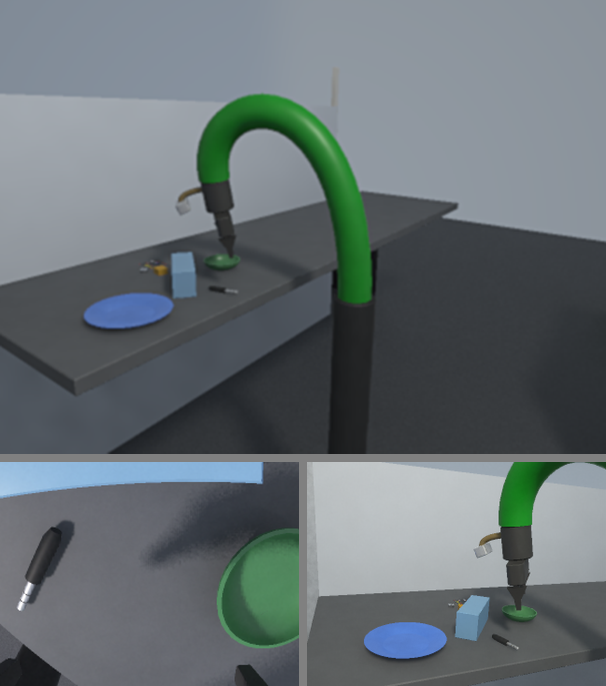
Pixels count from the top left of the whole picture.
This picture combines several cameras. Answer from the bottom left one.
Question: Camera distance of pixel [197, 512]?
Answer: 174 mm

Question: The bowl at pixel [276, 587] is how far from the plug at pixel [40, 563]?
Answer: 169 mm

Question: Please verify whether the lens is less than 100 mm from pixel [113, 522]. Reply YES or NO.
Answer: NO

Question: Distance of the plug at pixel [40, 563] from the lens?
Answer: 173 mm

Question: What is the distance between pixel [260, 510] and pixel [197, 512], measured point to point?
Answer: 44 mm

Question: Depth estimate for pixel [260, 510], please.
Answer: 173 mm

